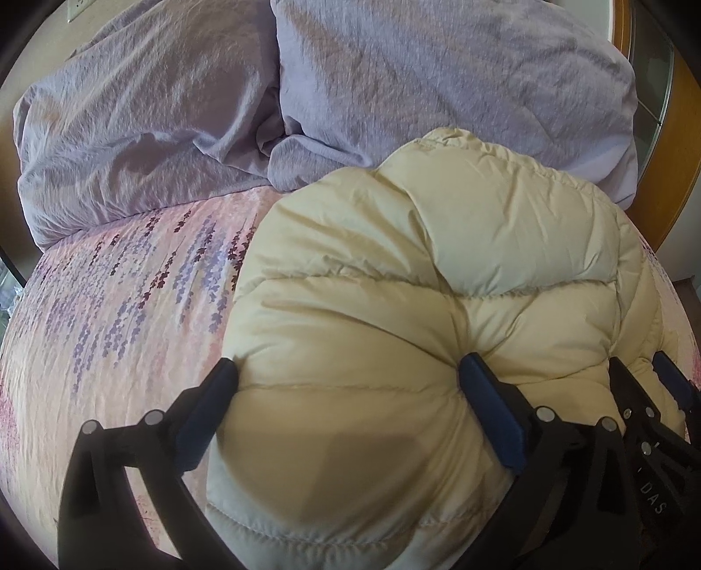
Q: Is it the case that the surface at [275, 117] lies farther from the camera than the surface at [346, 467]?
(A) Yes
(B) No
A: (A)
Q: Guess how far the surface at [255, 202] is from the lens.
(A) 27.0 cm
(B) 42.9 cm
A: (A)
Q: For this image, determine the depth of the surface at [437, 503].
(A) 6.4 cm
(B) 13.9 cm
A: (A)
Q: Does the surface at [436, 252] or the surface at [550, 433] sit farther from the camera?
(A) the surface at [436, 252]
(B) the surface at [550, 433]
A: (A)
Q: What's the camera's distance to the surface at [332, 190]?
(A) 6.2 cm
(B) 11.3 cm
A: (B)
